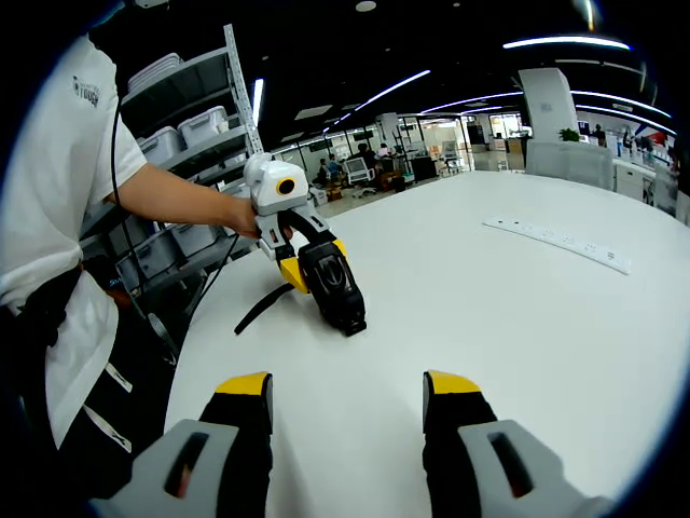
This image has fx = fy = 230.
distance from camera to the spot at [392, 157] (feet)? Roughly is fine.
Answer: 16 feet.
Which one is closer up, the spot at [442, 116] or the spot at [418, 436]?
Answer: The spot at [418, 436].
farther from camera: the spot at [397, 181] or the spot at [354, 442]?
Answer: The spot at [397, 181].
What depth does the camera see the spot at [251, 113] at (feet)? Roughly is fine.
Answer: 3 feet.
